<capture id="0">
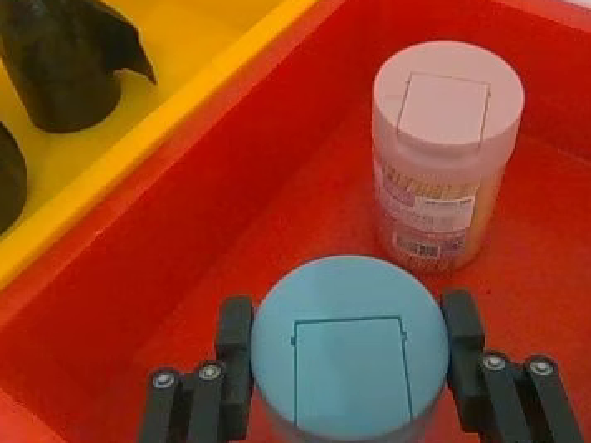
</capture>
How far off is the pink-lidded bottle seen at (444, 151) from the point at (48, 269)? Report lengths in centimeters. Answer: Approx. 12.5 cm.
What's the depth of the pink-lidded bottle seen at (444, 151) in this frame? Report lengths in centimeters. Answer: Approx. 20.1 cm.
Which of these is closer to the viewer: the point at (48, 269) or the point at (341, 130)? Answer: The point at (48, 269).
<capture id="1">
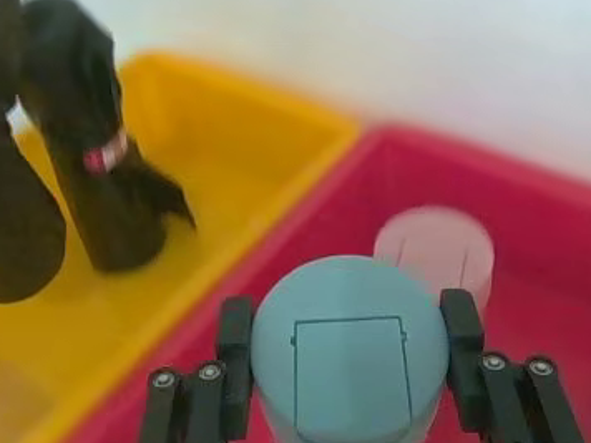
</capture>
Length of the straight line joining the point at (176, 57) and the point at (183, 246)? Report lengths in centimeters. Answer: Approx. 13.0 cm.
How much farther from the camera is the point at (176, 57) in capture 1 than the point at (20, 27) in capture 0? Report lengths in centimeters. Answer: 16.1 cm.
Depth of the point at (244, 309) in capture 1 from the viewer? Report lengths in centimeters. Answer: Approx. 16.2 cm.
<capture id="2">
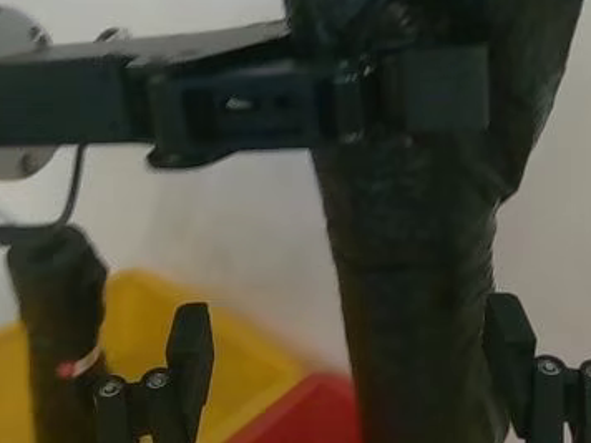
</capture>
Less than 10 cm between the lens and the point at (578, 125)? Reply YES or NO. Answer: NO.
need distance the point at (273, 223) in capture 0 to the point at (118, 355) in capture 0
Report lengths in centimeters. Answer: Approx. 8.4 cm.
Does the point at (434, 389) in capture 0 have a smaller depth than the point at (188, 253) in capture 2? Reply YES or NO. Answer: YES.
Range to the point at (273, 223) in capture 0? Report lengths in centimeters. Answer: Approx. 28.4 cm.
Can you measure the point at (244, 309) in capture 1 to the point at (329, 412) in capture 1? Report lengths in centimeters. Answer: Approx. 3.2 cm.
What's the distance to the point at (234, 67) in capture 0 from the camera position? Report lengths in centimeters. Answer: Approx. 24.5 cm.
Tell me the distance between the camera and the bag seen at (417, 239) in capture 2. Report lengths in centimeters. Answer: Approx. 16.6 cm.
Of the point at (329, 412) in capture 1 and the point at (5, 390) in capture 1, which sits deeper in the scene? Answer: The point at (5, 390) in capture 1.
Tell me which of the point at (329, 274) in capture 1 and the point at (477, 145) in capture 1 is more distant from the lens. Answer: The point at (477, 145) in capture 1.
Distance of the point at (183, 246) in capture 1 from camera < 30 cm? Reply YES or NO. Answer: NO.
